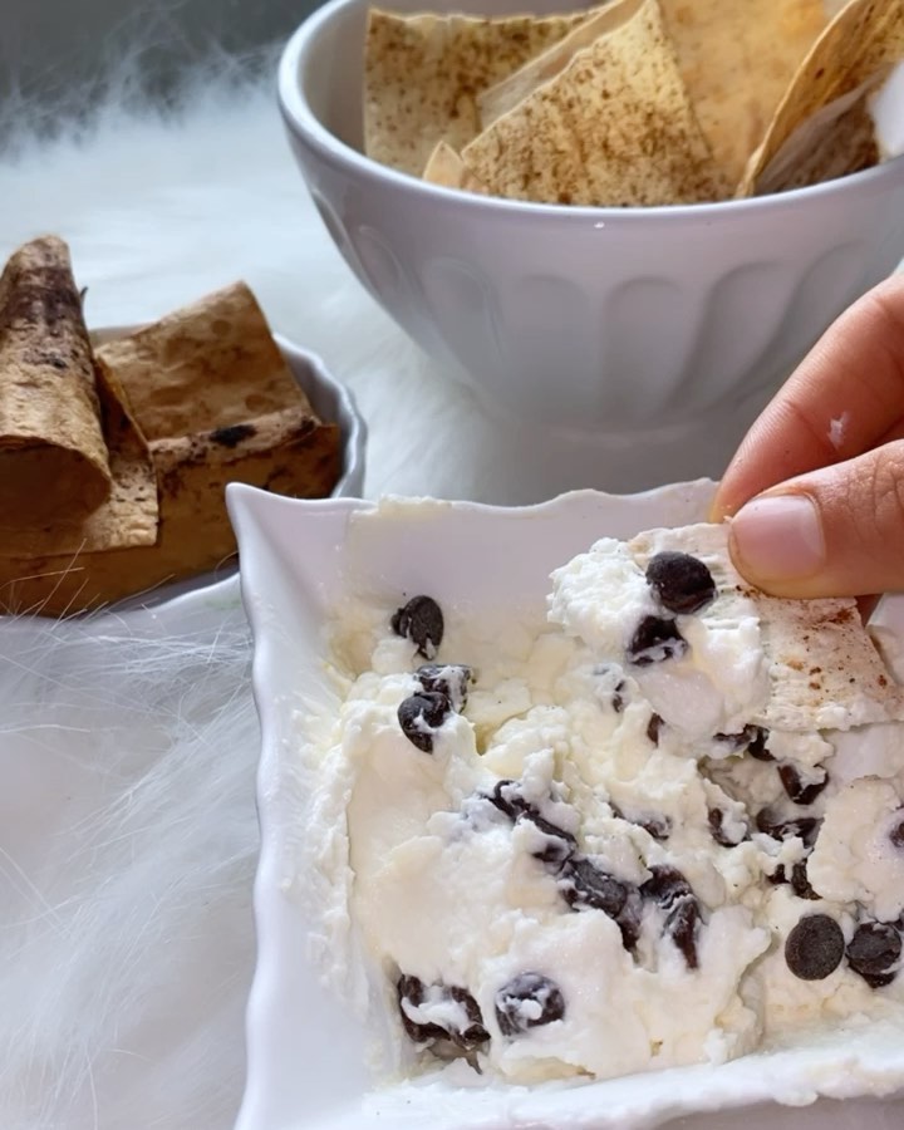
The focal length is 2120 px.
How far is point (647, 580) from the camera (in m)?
0.338
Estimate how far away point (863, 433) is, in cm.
40.4
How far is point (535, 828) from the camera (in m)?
0.323
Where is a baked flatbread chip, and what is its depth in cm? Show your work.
Location: (202, 365)
Endpoints: (117, 378), (280, 355)
Apparent span = √((280 - 117)² + (378 - 355)²) = 165 px
Real span ≈ 3.6 cm
Distance from the camera = focal length × real span / apparent span = 2120 × 3.6 / 165 = 46.3 cm
